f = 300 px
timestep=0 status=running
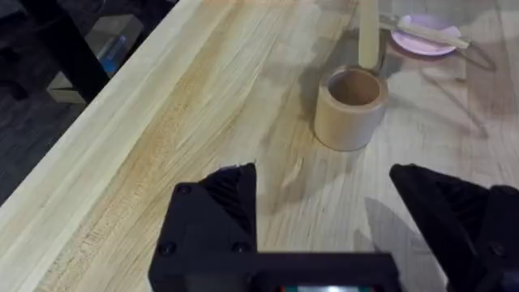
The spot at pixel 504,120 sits 29.3 centimeters from the camera.
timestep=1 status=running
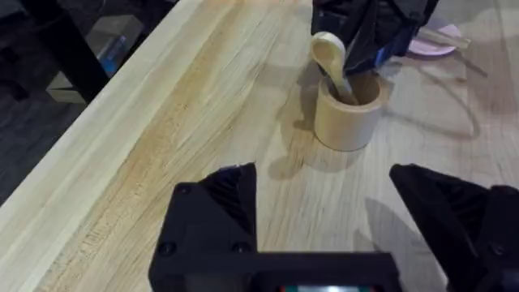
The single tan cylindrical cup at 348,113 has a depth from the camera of 24.3 centimeters.
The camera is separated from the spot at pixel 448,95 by 31.7 centimeters.
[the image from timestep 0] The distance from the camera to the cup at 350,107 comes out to 24.3 centimeters.
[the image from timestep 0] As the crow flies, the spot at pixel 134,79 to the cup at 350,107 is 26.8 centimeters.
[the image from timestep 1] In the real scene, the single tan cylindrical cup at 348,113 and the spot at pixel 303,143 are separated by 6.5 centimeters, point to point.
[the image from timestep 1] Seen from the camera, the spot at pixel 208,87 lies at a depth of 35.1 centimeters.
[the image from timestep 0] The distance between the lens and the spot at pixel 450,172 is 26.5 centimeters.
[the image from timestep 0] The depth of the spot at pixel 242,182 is 18.1 centimeters.
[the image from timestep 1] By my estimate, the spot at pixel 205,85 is 35.3 centimeters from the camera.
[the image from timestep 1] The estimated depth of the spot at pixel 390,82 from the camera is 33.3 centimeters.
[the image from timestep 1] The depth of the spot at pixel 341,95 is 26.0 centimeters.
